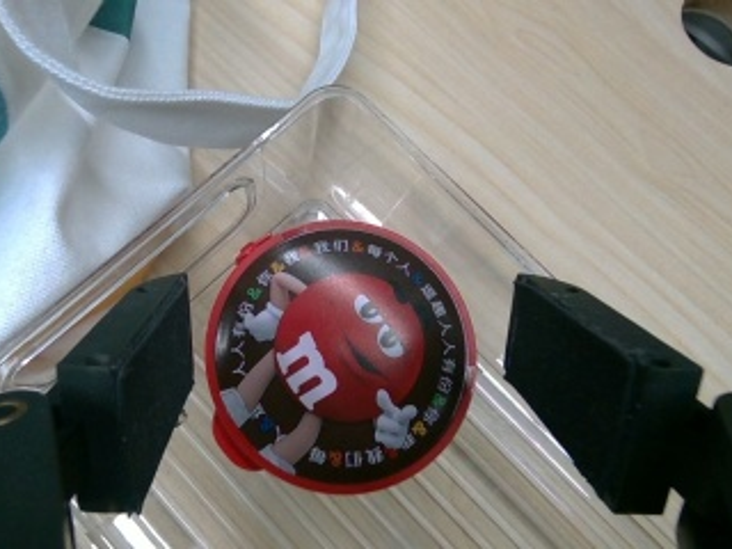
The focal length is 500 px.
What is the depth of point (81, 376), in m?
0.065
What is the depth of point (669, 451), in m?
0.068
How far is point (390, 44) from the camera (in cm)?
23.6
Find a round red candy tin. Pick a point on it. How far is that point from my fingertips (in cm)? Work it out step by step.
Where the fingertips would meet: at (347, 302), depth ≈ 11.2 cm
Round red candy tin: at (339, 348), depth ≈ 11.5 cm
Forward = object depth − fingertip depth = 11.5 − 11.2 = 0.3 cm
Right of the fingertips ≈ -0.2 cm
Down from the fingertips ≈ 1.1 cm
Distance = √(forward² + right² + down²) = √(0.3² + (-0.2)² + 1.1²) = 1.2 cm
